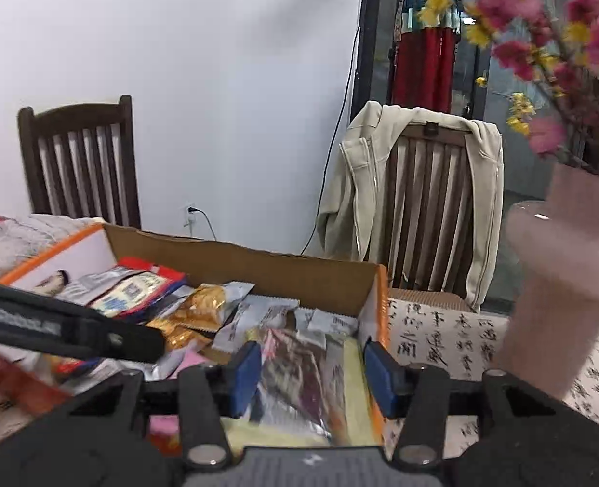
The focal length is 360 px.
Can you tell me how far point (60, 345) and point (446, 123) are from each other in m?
1.024

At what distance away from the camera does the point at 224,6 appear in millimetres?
1334

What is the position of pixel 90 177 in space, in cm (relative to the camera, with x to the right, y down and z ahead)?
(-58.8, -19.4, 87.7)

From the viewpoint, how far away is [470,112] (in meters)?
1.423

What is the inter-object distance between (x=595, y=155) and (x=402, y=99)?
96.5cm

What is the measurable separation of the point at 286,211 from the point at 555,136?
60.99 inches

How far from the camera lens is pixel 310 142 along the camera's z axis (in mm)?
1601

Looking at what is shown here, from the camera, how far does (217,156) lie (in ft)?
5.255

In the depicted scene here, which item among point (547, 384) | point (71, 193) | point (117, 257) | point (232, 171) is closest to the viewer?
point (547, 384)

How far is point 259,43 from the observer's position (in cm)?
146.3

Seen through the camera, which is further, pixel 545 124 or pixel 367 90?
pixel 367 90

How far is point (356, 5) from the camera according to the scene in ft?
4.504

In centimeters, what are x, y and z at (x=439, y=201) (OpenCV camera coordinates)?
(40.6, -12.7, 98.8)

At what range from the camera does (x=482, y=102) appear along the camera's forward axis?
1388mm

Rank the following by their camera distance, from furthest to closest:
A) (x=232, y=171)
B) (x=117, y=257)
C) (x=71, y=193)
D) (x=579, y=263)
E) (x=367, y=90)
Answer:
(x=232, y=171) → (x=367, y=90) → (x=71, y=193) → (x=117, y=257) → (x=579, y=263)

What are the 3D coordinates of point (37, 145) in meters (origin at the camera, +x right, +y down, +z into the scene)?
(-0.632, -0.246, 0.671)

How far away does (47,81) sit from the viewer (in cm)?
67.1

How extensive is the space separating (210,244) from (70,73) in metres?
0.801

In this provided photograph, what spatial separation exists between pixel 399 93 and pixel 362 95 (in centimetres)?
48.7

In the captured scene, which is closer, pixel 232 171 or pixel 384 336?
pixel 384 336

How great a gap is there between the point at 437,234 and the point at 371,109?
1.360 feet

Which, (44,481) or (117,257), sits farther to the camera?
(117,257)

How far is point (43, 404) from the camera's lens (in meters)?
0.165
